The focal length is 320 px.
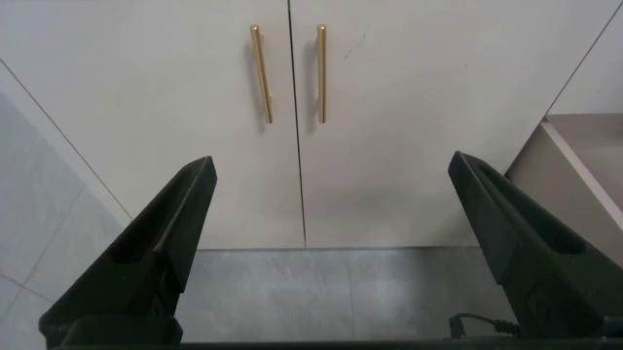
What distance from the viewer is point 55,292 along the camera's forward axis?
0.556 meters

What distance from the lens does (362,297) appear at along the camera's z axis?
83.4cm

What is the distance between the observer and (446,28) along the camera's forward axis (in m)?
0.382

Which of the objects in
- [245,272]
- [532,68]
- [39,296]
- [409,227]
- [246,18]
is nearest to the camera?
[246,18]

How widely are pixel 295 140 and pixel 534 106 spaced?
37.1 centimetres

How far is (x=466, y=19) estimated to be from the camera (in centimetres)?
37.5

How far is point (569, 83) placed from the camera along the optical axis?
44.8 centimetres

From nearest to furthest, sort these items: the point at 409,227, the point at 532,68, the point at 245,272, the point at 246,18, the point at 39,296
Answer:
the point at 246,18 < the point at 532,68 < the point at 39,296 < the point at 409,227 < the point at 245,272

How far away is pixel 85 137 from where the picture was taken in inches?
20.15

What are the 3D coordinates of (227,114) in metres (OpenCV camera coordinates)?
(-0.123, -0.096, 0.476)

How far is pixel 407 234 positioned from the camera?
0.763m

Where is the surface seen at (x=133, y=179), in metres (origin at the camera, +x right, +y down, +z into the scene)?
(-0.327, 0.002, 0.589)

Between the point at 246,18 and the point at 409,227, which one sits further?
the point at 409,227

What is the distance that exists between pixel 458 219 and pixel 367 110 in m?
0.394

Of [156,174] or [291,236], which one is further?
[291,236]

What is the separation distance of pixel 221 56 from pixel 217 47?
0.013 m

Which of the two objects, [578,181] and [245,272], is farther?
[245,272]

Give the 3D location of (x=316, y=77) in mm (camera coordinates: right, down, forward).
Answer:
(10, -137, 430)

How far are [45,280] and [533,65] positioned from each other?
2.715 feet

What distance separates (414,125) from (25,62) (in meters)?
0.549

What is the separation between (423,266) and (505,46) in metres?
0.643

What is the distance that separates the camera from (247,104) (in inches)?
18.26

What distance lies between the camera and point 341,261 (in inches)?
35.48
